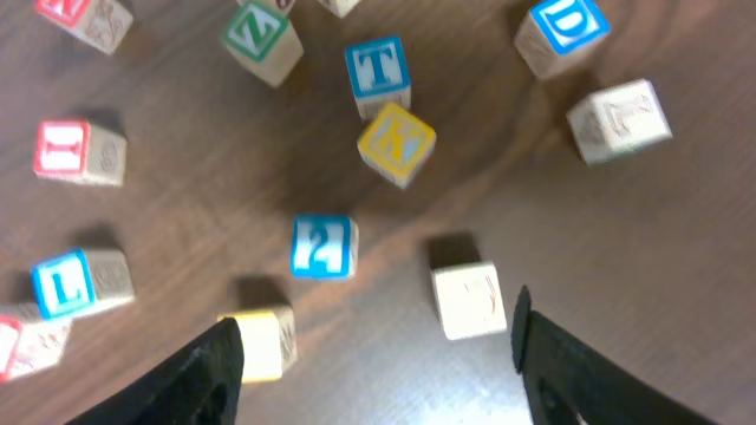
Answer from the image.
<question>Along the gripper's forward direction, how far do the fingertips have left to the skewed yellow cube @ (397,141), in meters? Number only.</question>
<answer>0.122</answer>
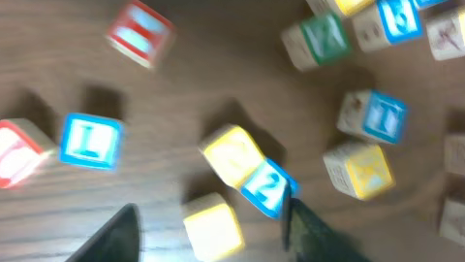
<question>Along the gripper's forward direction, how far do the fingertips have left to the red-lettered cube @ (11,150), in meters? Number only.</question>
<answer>0.084</answer>
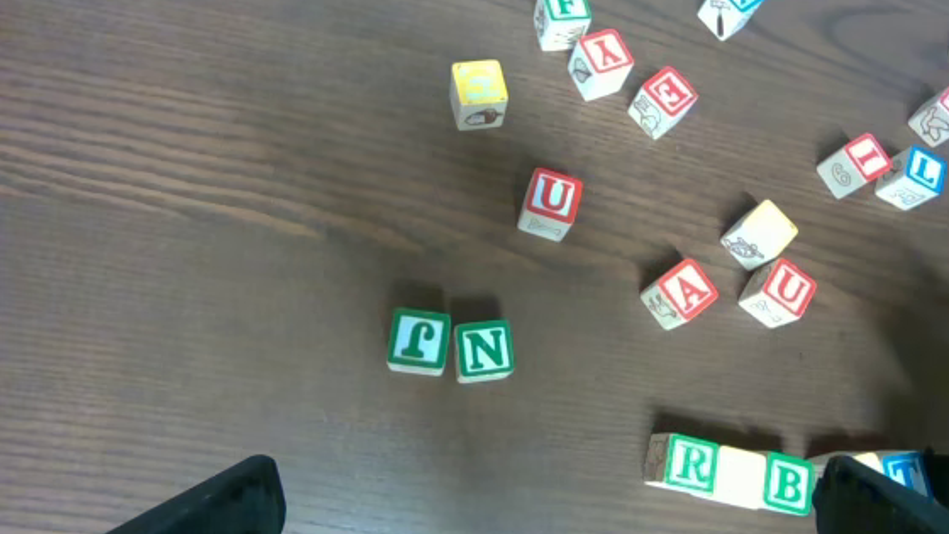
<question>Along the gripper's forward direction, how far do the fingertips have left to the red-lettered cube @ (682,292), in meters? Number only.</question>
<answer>0.227</answer>
